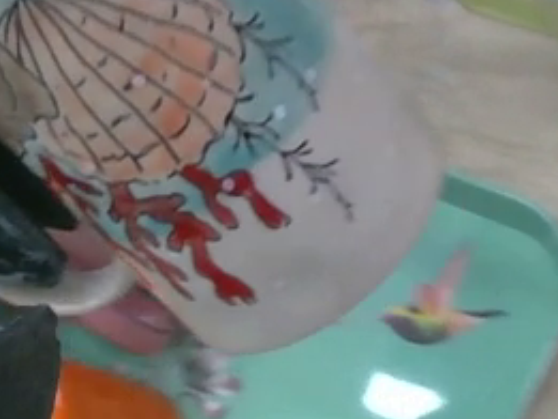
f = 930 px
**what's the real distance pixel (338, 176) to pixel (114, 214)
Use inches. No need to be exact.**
2 in

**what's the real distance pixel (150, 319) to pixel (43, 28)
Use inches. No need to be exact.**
11 in

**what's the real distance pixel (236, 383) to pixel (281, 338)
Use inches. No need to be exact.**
9 in

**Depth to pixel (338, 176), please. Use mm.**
Roughly 220 mm.

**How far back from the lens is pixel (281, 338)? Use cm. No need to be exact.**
Looks like 24 cm.

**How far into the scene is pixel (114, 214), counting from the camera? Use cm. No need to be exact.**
It's roughly 22 cm from the lens.

